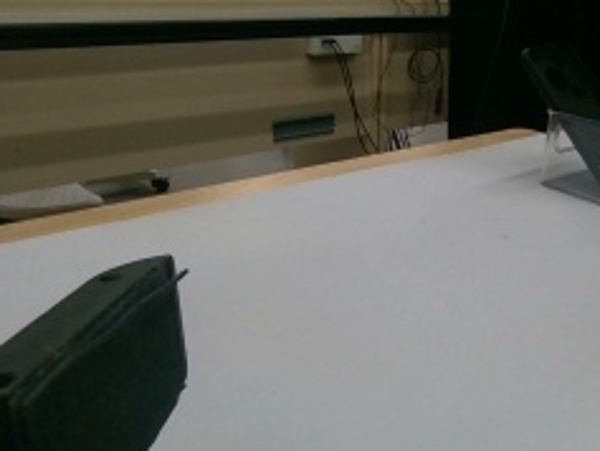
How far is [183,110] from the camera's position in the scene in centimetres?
154.7

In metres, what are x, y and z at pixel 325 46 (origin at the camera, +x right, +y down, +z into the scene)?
(0.079, -0.526, 1.642)

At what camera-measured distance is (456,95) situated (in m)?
1.61

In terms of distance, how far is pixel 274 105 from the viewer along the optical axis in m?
1.66

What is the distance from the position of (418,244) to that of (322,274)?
0.08 m

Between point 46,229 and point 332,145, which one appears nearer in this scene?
point 46,229

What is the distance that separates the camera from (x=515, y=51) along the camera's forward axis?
150.0 cm

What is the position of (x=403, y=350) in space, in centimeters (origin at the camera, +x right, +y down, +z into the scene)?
(5.6, 6.7, 28.8)

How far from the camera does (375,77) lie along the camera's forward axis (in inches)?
69.62

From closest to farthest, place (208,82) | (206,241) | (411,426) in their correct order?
(411,426) → (206,241) → (208,82)

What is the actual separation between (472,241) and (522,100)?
4.344ft

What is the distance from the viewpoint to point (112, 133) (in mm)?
1492

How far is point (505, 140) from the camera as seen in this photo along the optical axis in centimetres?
71.0

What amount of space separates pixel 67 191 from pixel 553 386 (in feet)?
6.58

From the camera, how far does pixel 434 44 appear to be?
1.82 m

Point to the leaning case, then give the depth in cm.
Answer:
[591, 127], 44.7 cm

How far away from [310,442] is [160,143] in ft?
4.61

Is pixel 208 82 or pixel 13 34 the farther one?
pixel 208 82
